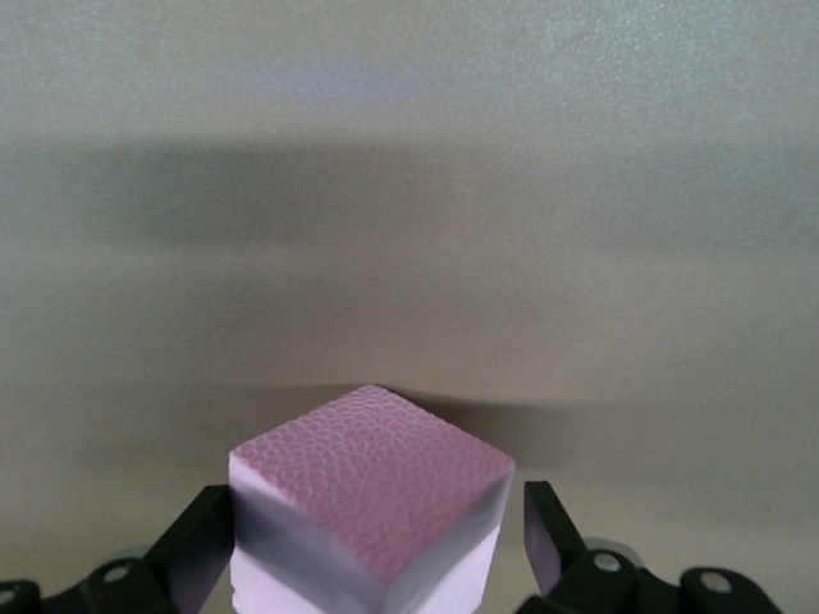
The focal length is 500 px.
How far is the pink block from my fingertips? No need to be exact. Answer in a sentence. Answer: The gap between the jaw tips and the pink block is about 4 centimetres.
